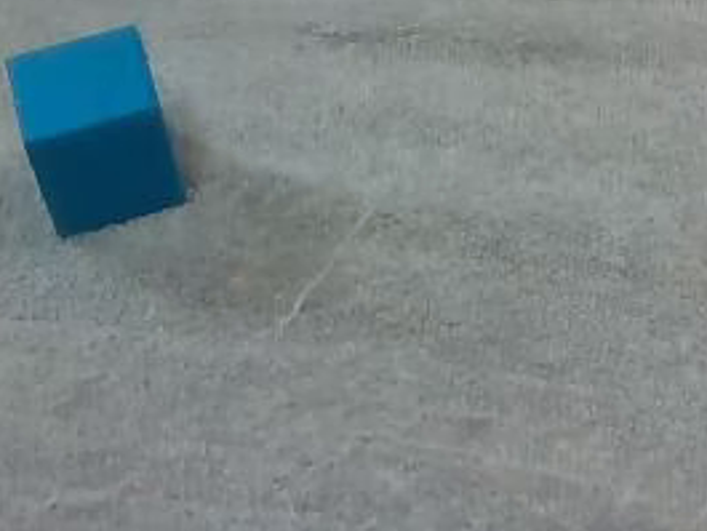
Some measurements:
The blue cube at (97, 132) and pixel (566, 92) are 0.146 m apart.
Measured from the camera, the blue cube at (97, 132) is 0.462 m away.
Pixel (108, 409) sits 0.433 m from the camera.
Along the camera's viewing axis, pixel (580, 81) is 0.507 m out.
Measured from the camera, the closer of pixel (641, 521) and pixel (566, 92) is pixel (641, 521).
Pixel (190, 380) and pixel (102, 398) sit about 0.024 m from each other.
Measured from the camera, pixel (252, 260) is 0.467 m away.
